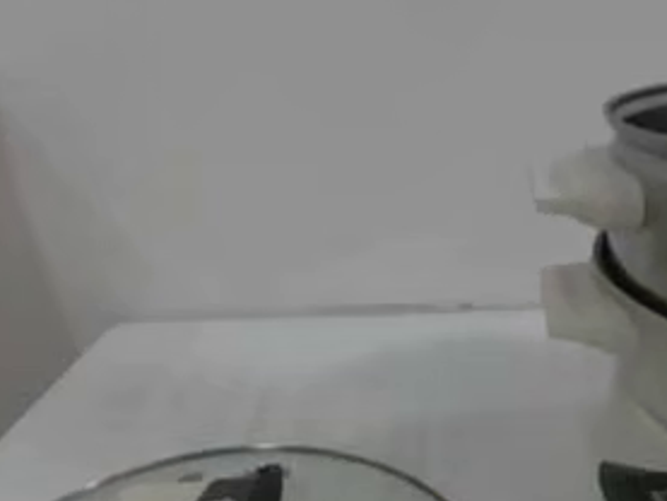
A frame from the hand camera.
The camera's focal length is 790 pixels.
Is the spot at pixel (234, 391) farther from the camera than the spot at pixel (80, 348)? no
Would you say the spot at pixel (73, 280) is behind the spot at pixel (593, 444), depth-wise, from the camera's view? yes
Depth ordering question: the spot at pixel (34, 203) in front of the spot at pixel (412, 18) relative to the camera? no
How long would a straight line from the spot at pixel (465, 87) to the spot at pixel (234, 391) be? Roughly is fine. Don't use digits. thirty-one centimetres
